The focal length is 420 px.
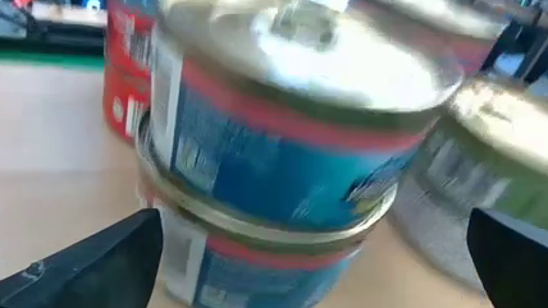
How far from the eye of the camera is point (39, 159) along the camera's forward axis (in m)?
0.180

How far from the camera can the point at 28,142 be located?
18.7cm

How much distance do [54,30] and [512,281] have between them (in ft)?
2.015

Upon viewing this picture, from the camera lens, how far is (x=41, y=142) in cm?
19.0

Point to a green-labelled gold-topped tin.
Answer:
(531,182)

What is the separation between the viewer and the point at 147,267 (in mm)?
97

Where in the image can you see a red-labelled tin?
(124, 60)

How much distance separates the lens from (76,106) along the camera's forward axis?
218mm

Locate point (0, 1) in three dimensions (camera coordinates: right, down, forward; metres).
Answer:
(-0.349, -0.195, 0.542)

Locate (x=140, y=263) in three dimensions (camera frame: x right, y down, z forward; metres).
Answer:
(-0.030, 0.025, 0.093)

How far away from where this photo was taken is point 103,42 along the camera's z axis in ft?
1.872

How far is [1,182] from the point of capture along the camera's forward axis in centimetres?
16.5

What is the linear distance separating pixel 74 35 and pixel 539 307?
24.00 inches

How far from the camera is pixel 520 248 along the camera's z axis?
0.085m
